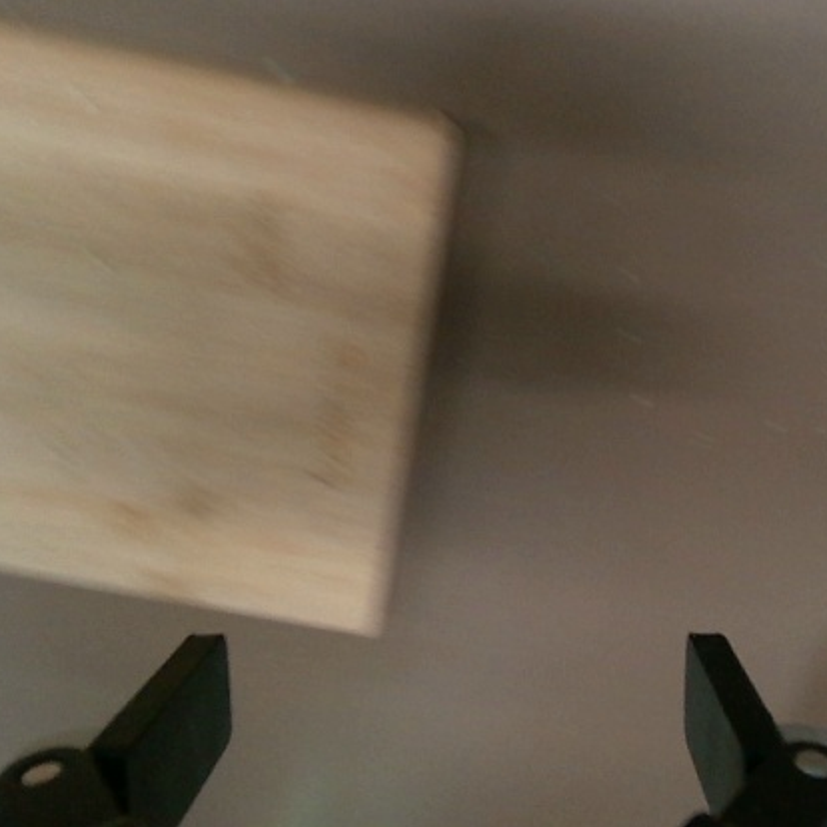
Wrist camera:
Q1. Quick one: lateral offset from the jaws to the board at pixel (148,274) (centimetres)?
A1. 11.7 to the left

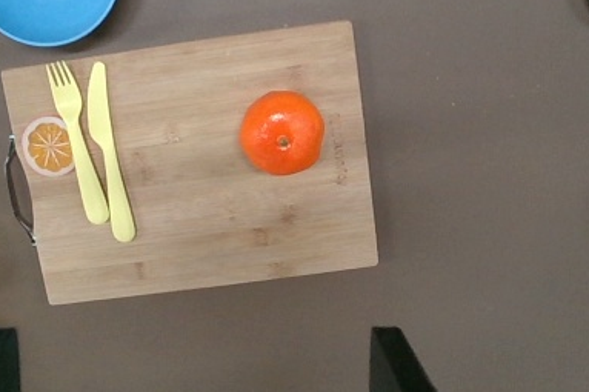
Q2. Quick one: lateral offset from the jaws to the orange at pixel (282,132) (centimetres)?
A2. 5.0 to the right

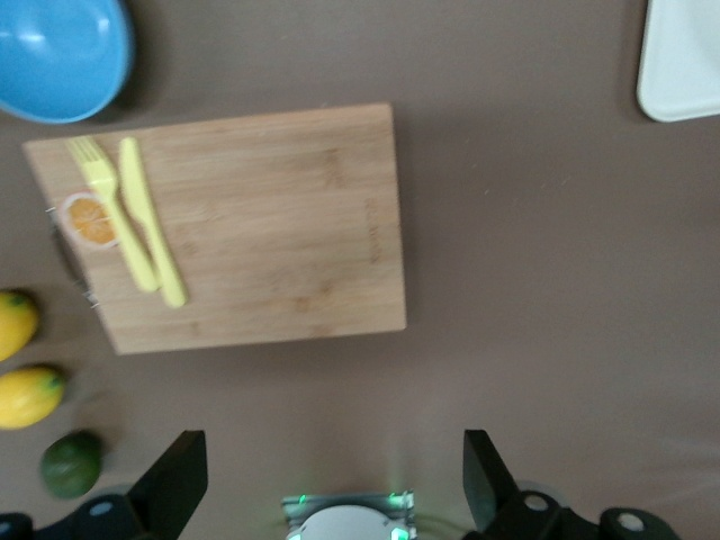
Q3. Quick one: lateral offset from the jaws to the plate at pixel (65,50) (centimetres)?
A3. 23.3 to the left

